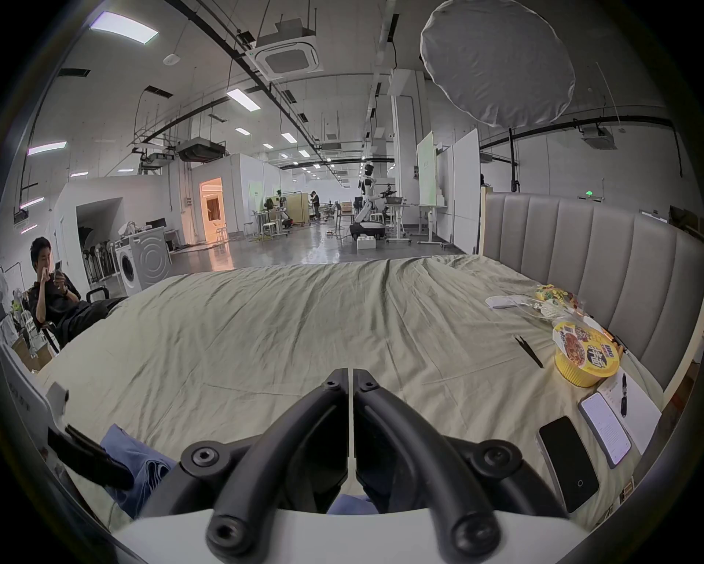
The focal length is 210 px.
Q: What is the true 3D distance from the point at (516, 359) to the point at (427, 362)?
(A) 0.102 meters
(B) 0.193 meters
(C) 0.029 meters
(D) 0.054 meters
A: B
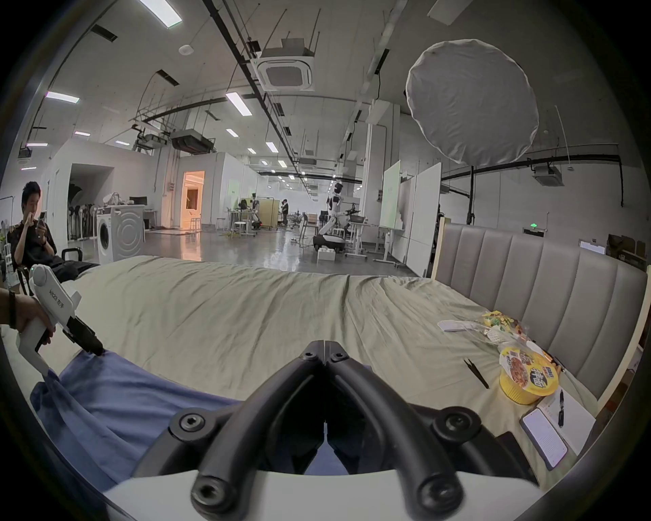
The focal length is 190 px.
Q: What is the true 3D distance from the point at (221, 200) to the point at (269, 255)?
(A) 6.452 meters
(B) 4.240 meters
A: B
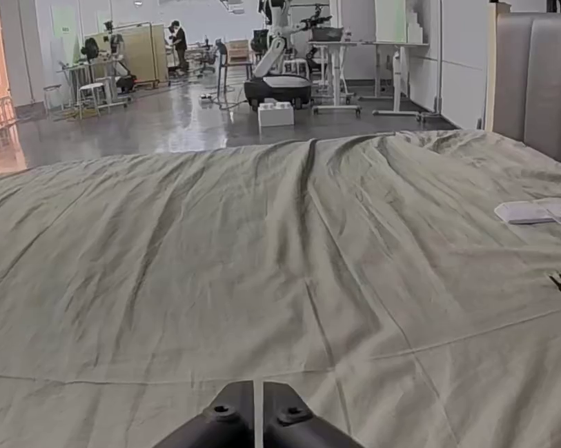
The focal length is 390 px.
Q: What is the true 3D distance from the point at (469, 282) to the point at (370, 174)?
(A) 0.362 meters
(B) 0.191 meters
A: A
